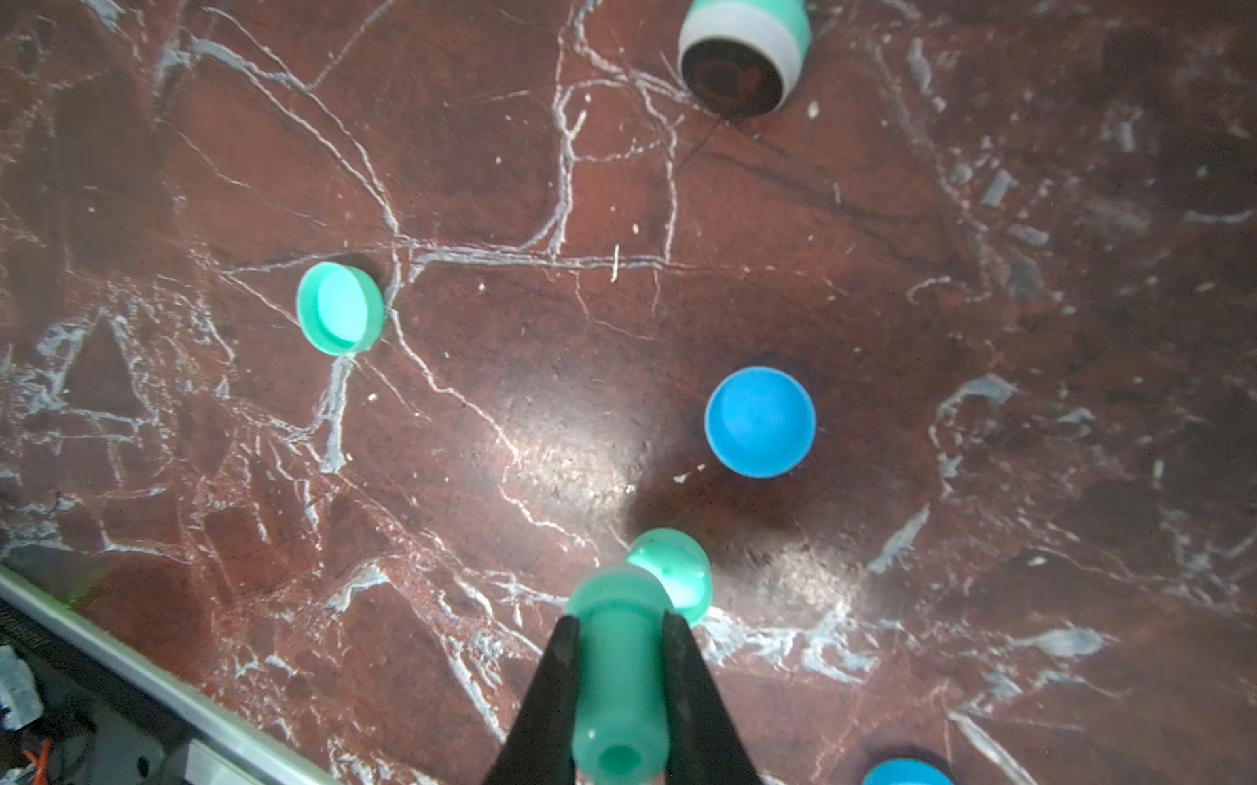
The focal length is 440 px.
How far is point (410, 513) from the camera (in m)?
0.15
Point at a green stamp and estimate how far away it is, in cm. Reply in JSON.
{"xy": [619, 686], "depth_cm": 7.6}
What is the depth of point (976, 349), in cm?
10.6
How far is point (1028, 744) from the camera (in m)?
0.12
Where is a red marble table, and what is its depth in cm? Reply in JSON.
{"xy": [952, 306], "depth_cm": 10.5}
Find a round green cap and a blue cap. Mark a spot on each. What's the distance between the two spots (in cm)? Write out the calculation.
Round green cap: pixel (683, 575), depth ≈ 12.6 cm
Blue cap: pixel (761, 421), depth ≈ 11.7 cm
Offset across the image ≈ 4.6 cm
Depth offset = 12.6 - 11.7 = 0.9 cm
Straight-line distance = √(offset across the image² + depth offset²) = √(4.6² + 0.9²) = 4.7 cm
